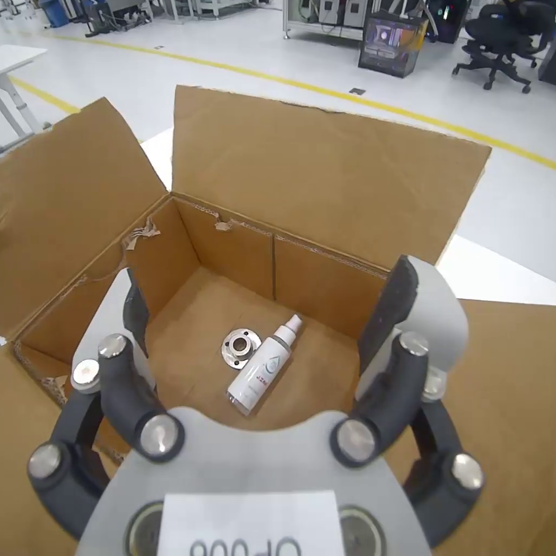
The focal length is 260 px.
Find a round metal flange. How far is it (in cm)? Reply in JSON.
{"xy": [240, 344], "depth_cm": 35.7}
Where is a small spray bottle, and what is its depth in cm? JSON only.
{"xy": [259, 372], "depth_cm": 30.4}
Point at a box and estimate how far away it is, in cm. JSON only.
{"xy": [392, 40], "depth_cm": 208.0}
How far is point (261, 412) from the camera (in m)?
0.317
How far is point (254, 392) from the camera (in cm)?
29.6
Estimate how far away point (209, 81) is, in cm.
234.0
